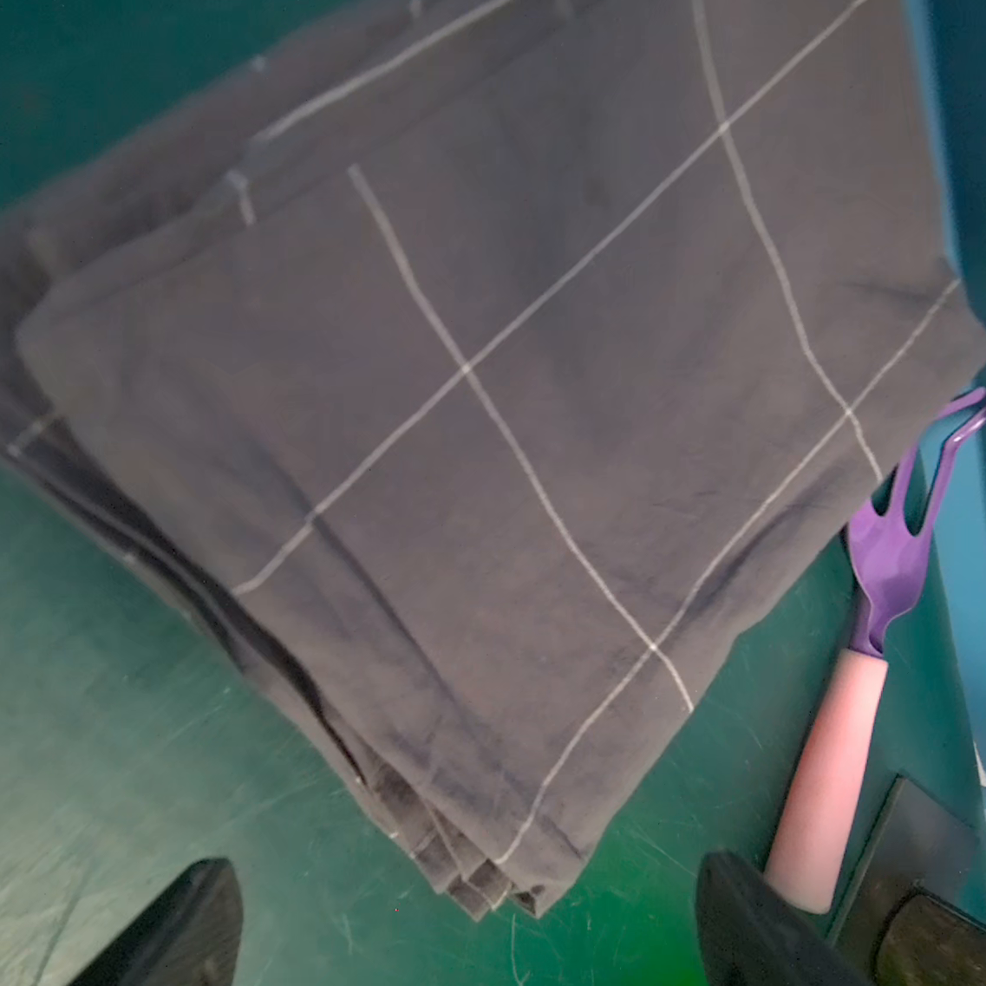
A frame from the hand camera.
wrist-cam TCP alignment to the darker grey cloth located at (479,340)	right: 0.0 inches, up: 2.3 inches
